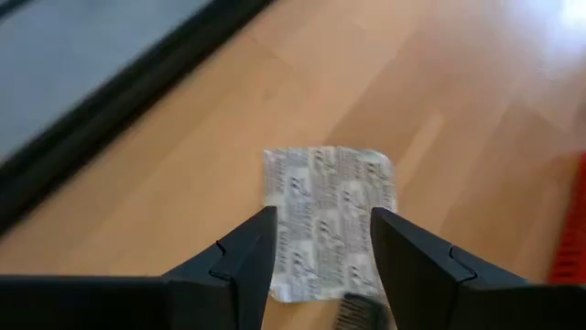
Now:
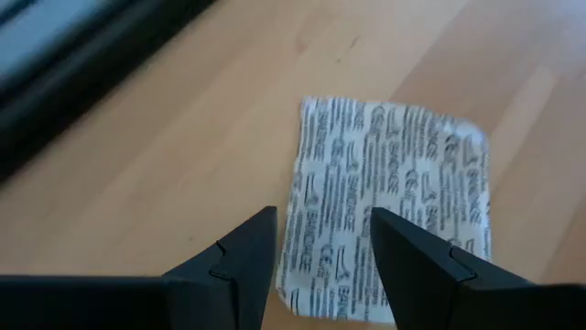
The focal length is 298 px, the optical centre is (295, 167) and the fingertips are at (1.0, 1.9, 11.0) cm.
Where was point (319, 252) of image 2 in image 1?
[291, 258]
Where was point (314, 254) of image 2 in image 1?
[288, 260]
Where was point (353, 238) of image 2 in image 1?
[313, 245]
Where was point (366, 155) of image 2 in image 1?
[313, 184]
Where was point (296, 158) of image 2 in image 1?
[262, 194]
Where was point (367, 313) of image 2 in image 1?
[330, 294]
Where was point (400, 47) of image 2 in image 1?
[333, 105]
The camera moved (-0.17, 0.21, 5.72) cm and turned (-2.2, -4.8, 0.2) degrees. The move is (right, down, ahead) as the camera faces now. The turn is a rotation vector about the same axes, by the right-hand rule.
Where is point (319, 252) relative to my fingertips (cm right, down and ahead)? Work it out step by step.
Same point in image 1: (291, 258)
Lens distortion: small
With the camera's turn undone = (291, 258) rotated by (2.2, 4.8, -0.2) degrees = (316, 246)
Shift in y = 246 - 252 = -6 px, too small to triangulate
Depth: about 11.3 cm
Right of the camera = (x - centre x) * depth / focal length = (319 - 295) * 11.3 / 298 = 0.9 cm
Down from the camera = (y - centre y) * depth / focal length = (252 - 167) * 11.3 / 298 = 3.2 cm
Offset = (right, down, depth) - fingertips = (0.9, 3.2, 11.3) - (1.0, 1.9, 11.0) = (-0.1, 1.3, 0.3) cm
Is that point where the fingertips would close? maybe
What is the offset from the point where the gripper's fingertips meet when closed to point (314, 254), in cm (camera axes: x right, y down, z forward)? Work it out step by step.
Same point in image 1: (288, 260)
Lens distortion: small
With the camera's turn undone = (288, 260) rotated by (2.2, 4.8, -0.2) degrees = (313, 248)
Shift in y = 248 - 254 = -6 px, too small to triangulate
Depth: about 11.3 cm
Right of the camera = (x - centre x) * depth / focal length = (314 - 295) * 11.3 / 298 = 0.7 cm
Down from the camera = (y - centre y) * depth / focal length = (254 - 167) * 11.3 / 298 = 3.3 cm
Offset = (right, down, depth) - fingertips = (0.7, 3.3, 11.3) - (1.0, 1.9, 11.0) = (-0.3, 1.4, 0.3) cm
Is that point where the fingertips would close? maybe
